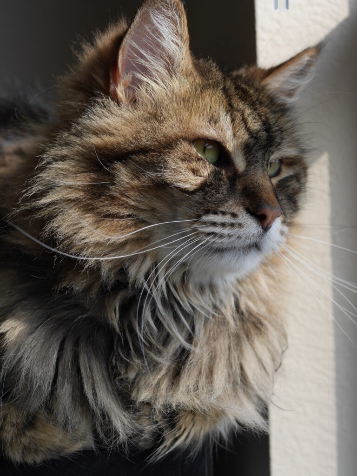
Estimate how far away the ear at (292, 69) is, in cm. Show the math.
Endpoints: (322, 43), (279, 100)
True size ~ 4.5 cm
Size in the image = sqrt((322 - 279)**2 + (100 - 43)**2) = 71 px
Focal length ~ 690 px
Depth = focal length * true size / size in the image = 690 * 4.5 / 71 = 43.7 cm
